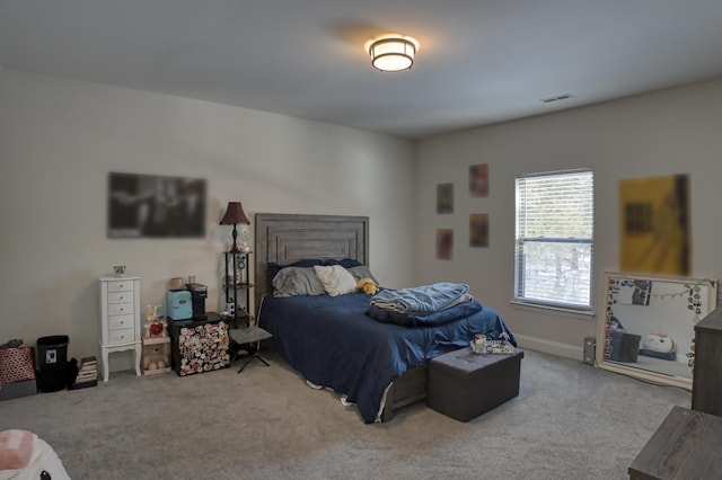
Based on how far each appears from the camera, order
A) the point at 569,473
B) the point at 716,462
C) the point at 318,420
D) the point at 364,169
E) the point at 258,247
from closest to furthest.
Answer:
the point at 716,462 < the point at 569,473 < the point at 318,420 < the point at 258,247 < the point at 364,169

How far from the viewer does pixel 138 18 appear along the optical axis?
2.49 metres

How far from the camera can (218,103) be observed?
4.22m

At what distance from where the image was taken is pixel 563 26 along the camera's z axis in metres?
2.56

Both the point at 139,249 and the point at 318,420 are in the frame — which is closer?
the point at 318,420

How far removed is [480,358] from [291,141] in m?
3.13

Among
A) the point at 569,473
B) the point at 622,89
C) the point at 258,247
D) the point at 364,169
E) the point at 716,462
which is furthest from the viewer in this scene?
the point at 364,169

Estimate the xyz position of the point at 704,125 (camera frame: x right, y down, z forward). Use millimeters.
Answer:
(2904, -968, 3514)

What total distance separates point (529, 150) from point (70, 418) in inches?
190

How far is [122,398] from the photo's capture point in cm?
321

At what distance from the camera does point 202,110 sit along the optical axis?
416 centimetres

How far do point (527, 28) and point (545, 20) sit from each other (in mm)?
122

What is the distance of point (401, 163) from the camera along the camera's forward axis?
5.82 metres

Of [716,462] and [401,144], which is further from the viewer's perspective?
[401,144]

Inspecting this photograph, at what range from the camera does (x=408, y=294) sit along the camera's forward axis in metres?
3.45

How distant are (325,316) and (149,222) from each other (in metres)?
1.90

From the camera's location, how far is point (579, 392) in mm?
3389

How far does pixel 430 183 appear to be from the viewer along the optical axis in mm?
5746

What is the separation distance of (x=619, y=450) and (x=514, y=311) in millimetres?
2336

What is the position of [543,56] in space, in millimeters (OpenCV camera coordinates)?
(1327, -1335, 3027)

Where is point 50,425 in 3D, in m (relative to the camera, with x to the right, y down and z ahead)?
(-2.06, 1.23, 2.75)

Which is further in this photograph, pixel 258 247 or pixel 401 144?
pixel 401 144

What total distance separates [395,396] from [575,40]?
2706mm
